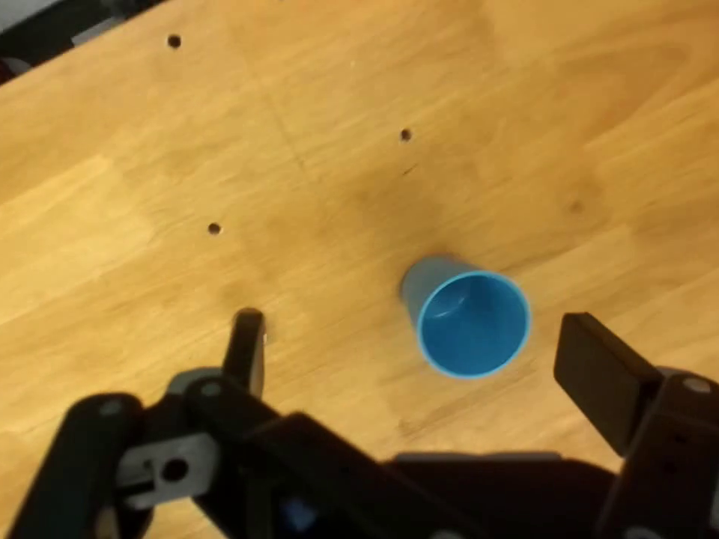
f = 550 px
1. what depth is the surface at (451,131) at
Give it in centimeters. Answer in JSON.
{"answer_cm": 41.4}
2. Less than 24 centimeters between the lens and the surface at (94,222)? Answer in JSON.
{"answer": false}
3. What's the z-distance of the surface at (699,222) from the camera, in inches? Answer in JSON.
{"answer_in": 18.5}
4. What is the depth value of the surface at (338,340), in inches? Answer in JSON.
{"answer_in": 17.6}
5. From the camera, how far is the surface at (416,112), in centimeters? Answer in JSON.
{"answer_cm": 40.6}
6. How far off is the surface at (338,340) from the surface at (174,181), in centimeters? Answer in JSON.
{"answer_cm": 17.8}
